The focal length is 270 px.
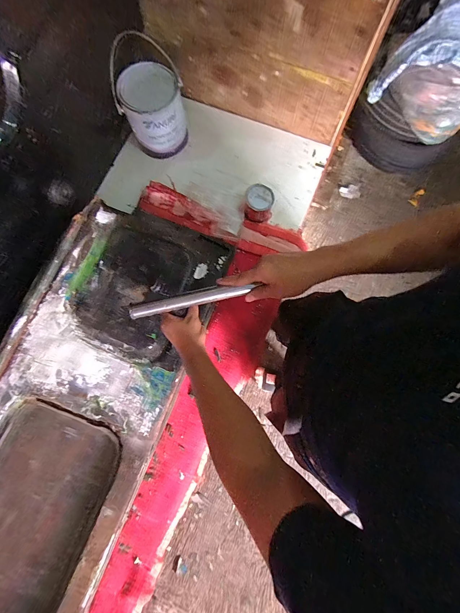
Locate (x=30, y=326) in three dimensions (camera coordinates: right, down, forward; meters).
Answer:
(-0.436, 0.045, 0.597)

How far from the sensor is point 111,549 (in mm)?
533

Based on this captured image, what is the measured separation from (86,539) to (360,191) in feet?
5.785

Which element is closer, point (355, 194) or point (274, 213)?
point (274, 213)

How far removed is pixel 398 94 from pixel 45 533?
1.803 metres

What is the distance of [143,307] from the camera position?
45.0cm

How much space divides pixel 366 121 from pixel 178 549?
2132mm

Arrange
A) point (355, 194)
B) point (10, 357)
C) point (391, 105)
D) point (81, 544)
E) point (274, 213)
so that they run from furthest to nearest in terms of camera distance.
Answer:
1. point (355, 194)
2. point (391, 105)
3. point (274, 213)
4. point (10, 357)
5. point (81, 544)

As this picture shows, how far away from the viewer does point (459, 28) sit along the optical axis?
3.158ft

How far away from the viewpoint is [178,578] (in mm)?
1123

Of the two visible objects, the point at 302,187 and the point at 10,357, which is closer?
the point at 10,357

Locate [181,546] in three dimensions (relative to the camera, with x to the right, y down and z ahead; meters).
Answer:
(-0.202, 1.008, 1.148)

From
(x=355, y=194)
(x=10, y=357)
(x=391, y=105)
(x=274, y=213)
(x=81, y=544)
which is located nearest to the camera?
(x=81, y=544)

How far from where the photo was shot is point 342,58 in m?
0.578

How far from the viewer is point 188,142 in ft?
2.578

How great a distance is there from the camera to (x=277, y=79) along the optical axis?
2.198 feet

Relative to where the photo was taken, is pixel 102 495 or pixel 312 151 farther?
pixel 312 151

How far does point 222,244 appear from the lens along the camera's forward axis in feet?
2.126

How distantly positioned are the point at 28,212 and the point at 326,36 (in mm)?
714

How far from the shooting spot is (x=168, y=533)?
600 mm

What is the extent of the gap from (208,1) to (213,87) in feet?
0.585

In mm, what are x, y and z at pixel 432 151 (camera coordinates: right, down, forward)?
(1009, -775, 1366)

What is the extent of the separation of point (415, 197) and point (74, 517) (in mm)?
1909
